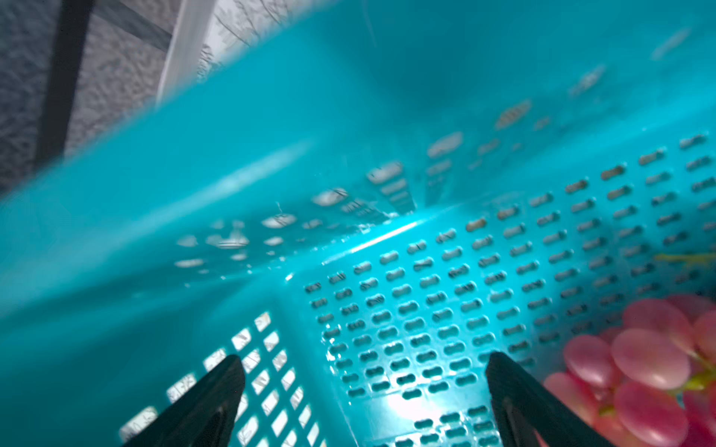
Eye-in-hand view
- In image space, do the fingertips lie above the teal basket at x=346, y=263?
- No.
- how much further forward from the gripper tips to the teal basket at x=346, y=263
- The forward offset of the teal basket at x=346, y=263 from the gripper's fingertips along the gripper's axis is 5.4 cm.
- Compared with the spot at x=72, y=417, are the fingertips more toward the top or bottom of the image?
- The fingertips are nearer the top of the image than the spot at x=72, y=417.
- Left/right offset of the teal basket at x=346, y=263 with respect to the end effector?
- The left-right offset of the teal basket at x=346, y=263 with respect to the end effector is 0.8 cm left.
